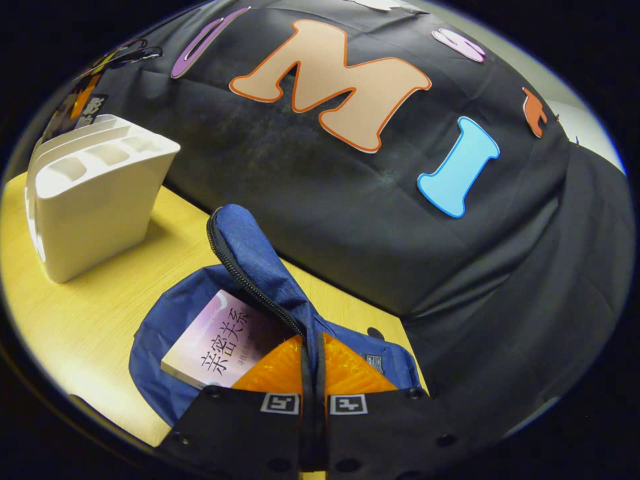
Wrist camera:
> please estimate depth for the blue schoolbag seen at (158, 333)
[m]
0.149 m
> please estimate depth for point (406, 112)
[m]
0.370 m
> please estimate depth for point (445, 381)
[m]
0.545 m
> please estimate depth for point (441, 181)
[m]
0.437 m
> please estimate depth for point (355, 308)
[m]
0.544 m
